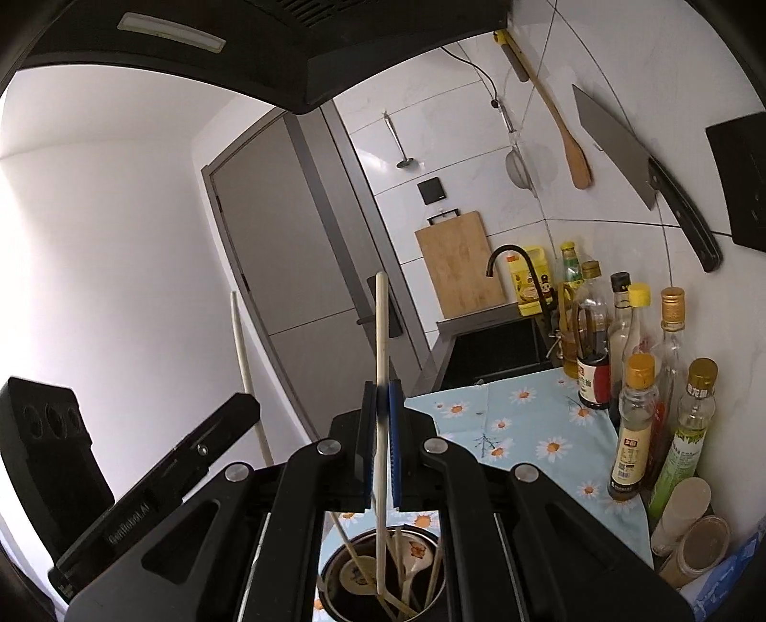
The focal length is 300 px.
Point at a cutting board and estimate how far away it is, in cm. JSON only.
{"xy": [456, 247], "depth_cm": 104.8}
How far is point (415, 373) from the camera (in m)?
1.32
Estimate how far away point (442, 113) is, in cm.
89.9
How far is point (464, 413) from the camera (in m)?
0.60
